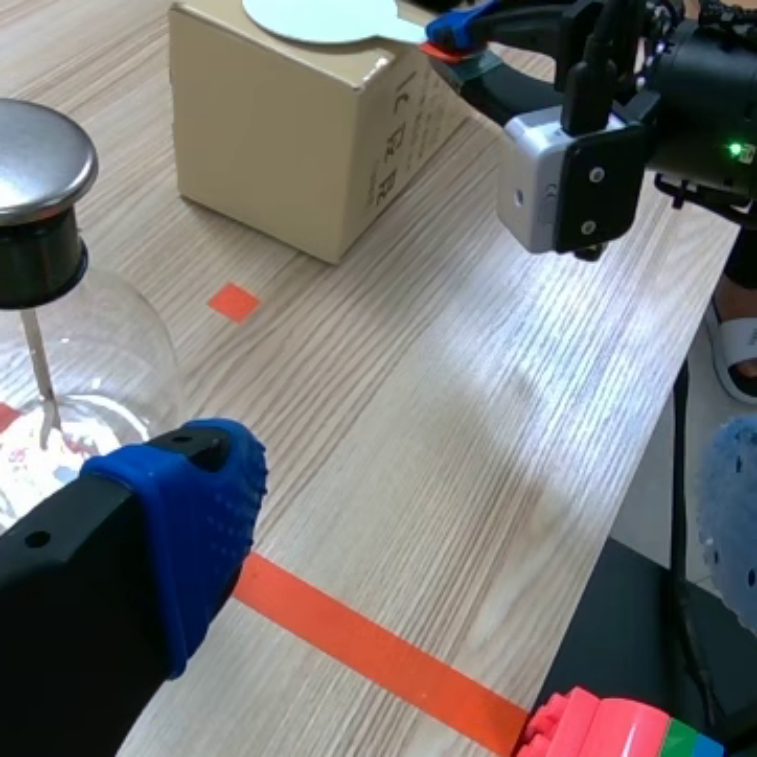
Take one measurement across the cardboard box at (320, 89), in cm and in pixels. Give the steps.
Real size ≈ 12.7 cm
Edge pixels: (176, 146), (418, 51)
Size in pixels = √((418 - 176)² + (146 - 51)²) = 260 px
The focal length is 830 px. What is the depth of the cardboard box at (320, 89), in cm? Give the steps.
Depth = focal length × real size / size in pixels = 830 × 12.7 / 260 = 40.5 cm
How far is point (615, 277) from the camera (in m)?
0.46
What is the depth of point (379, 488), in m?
0.35
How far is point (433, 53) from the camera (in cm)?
35.3
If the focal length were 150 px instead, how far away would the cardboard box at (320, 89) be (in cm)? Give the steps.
Depth = focal length × real size / size in pixels = 150 × 12.7 / 260 = 7.3 cm
